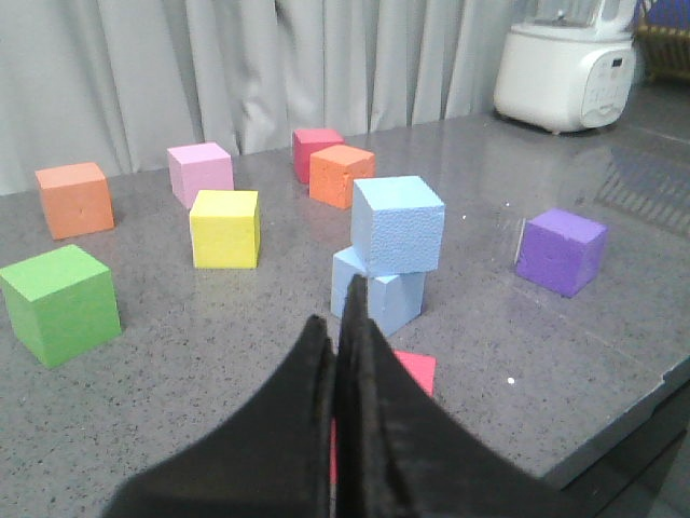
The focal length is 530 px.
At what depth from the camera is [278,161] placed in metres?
0.83

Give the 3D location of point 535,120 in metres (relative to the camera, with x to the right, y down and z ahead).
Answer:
(0.360, -0.218, 1.012)

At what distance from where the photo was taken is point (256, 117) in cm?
83.7

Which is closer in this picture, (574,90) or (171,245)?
(171,245)

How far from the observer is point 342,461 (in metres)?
0.10

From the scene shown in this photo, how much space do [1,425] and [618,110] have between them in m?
1.05

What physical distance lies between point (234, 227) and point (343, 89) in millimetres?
472

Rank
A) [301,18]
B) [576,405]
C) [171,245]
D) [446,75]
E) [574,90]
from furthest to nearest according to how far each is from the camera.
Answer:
[446,75] → [574,90] → [301,18] → [171,245] → [576,405]

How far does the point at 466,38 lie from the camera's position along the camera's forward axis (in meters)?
1.01

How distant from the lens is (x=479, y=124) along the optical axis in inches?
41.30

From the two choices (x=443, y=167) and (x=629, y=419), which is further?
(x=443, y=167)

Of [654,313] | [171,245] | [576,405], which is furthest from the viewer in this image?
[171,245]

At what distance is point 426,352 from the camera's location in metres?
0.44

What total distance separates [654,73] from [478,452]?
166.9cm

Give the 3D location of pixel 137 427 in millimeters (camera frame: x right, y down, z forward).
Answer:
(-140, 129, 358)

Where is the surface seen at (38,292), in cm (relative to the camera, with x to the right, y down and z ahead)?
(-22.2, 4.2, 38.5)

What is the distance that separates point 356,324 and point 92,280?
0.35 meters

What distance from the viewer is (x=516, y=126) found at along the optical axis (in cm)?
105.1

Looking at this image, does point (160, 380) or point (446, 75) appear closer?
point (160, 380)

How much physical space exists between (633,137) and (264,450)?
1110 mm

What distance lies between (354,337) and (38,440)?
329 millimetres

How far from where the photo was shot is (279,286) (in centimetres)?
51.5

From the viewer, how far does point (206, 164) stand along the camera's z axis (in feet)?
2.12
